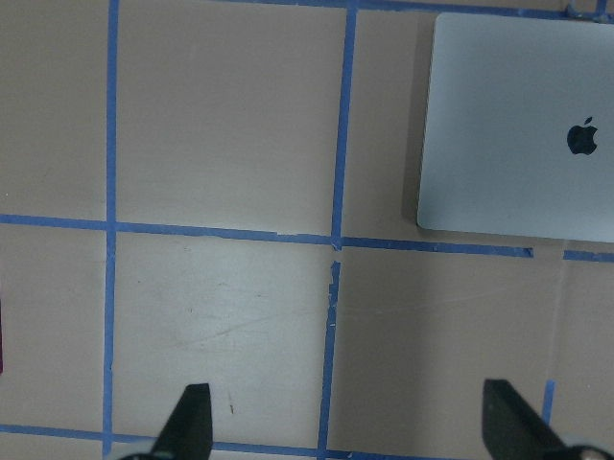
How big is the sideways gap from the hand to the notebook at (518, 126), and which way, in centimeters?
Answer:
Should be 19.3 centimeters right.
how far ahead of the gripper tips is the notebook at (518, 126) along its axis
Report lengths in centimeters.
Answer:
30.0 centimeters.
